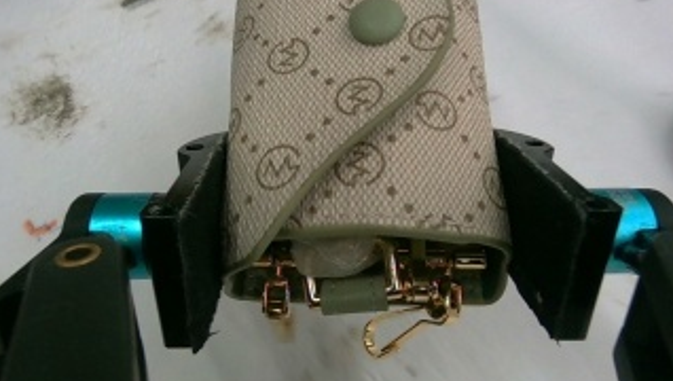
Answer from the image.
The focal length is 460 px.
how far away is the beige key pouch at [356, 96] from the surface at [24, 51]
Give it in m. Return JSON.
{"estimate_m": 0.176}
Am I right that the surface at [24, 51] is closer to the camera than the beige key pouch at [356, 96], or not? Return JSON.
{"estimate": false}
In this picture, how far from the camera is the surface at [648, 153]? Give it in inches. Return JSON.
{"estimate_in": 6.8}
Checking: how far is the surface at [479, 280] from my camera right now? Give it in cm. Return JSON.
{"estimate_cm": 9.7}
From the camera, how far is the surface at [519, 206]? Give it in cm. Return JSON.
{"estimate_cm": 9.3}
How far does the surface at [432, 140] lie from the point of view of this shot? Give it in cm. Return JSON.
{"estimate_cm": 9.0}
